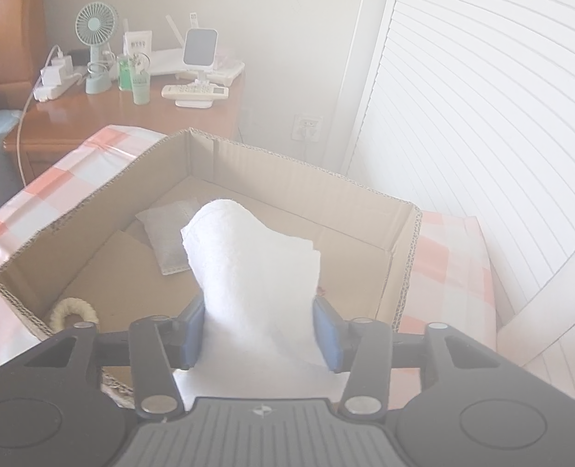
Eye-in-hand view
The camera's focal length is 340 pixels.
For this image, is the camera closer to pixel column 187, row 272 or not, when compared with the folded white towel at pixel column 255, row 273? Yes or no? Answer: No
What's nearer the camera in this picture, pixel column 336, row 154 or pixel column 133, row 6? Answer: pixel column 133, row 6
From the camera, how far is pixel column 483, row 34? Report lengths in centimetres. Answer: 37.9
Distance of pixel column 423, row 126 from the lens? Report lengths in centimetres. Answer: 58.1
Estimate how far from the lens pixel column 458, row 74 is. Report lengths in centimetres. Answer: 45.5
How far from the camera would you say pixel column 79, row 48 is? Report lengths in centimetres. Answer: 72.7
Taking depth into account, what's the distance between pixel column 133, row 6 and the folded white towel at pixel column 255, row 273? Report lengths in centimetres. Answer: 89.6
